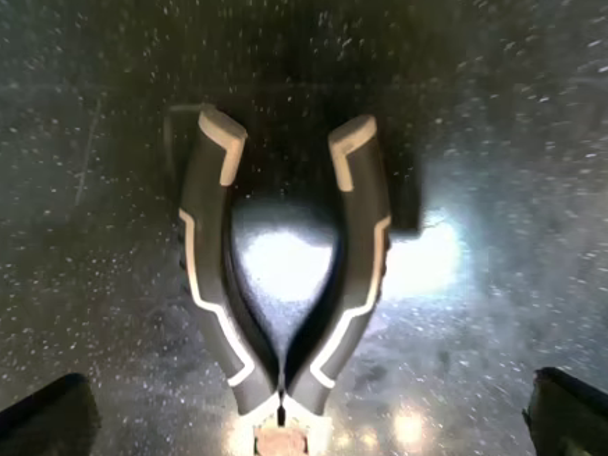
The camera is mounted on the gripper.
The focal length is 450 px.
Guess how far the spot at pixel (427, 14) is from the lens. A rough figure will do.

~12cm.

does the spot at pixel (46, 374) sit closer to the lens than the spot at pixel (405, 117) does
Yes or no?

No.

Is the separation between the spot at pixel (607, 248) and the camera under 7.9cm? Yes or no?

No.

Give me the range from the camera to the spot at pixel (397, 136). A rough figure will do.

~13cm.

How much is the distance from the spot at pixel (46, 374) to the spot at pixel (405, 117)? A rough figure will do.

~14cm.

The spot at pixel (508, 160) is less than 8cm from camera, true? Yes or no?

No.

For this image, determine the depth of the spot at pixel (605, 252). A rough figure will do.

~14cm.

